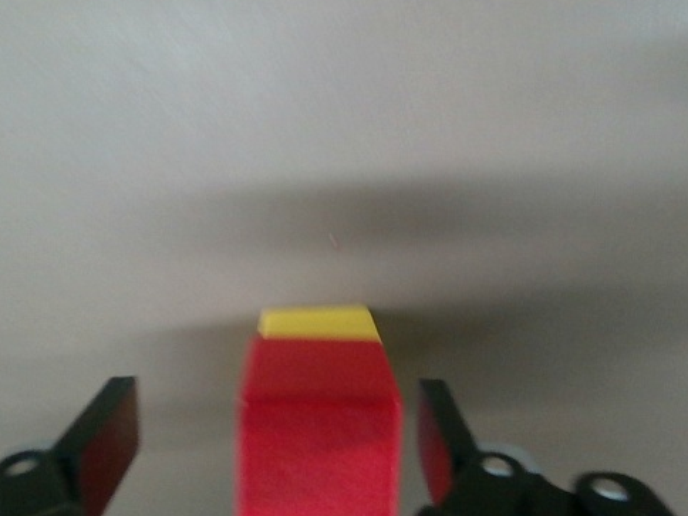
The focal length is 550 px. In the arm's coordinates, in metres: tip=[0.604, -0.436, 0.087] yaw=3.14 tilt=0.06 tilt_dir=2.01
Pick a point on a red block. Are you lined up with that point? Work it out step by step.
Red block: at (319, 404)
Spot straight below the gripper: (285, 293)
Offset right in the picture ≈ 0.012 m
Offset up in the picture ≈ -0.008 m
Picture right, in the arm's axes = (cos(yaw), sin(yaw)) = (cos(3.14), sin(3.14)) = (-1.000, 0.002)
Picture up, in the arm's axes = (-sin(yaw), cos(yaw)) = (-0.002, -1.000)
Move = offset right × picture right + offset up × picture up = 0.012 × (-1.000, 0.002) + (-0.008) × (-0.002, -1.000) = (-0.012, 0.008) m
New position = tip + move = (0.604, -0.436) + (-0.012, 0.008) = (0.592, -0.428) m
Length of the move = √((-0.012)² + 0.008²) = 0.014 m
Lined up (within 0.02 m)? 0.014 < 0.02, so yes
